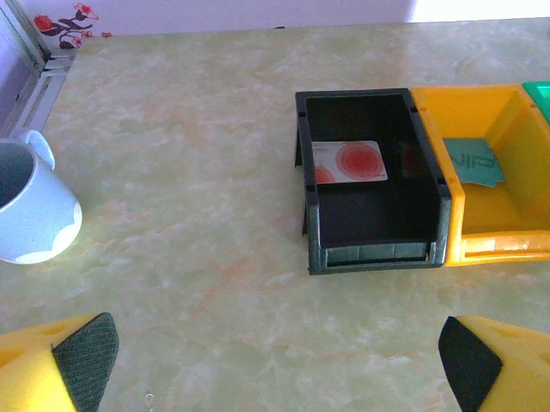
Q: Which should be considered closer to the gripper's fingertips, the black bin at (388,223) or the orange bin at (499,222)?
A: the black bin
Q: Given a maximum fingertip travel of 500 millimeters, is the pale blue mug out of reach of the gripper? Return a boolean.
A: false
